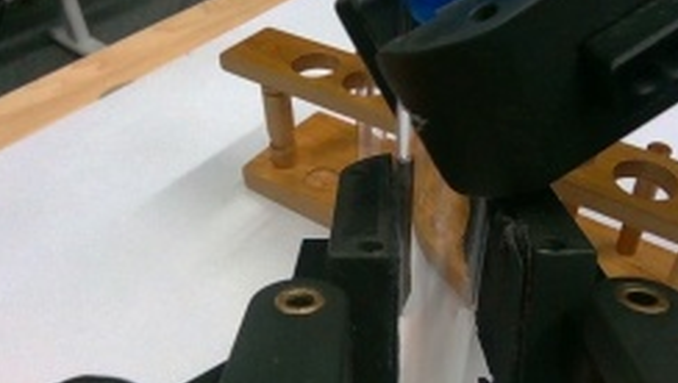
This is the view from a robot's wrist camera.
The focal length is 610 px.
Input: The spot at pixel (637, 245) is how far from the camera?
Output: 0.273 meters
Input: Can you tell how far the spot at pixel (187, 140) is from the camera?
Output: 0.386 meters
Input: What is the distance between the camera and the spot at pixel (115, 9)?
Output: 2.009 meters
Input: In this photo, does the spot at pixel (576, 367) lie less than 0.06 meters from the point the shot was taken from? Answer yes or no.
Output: No
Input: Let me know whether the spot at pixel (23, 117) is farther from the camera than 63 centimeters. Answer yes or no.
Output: No
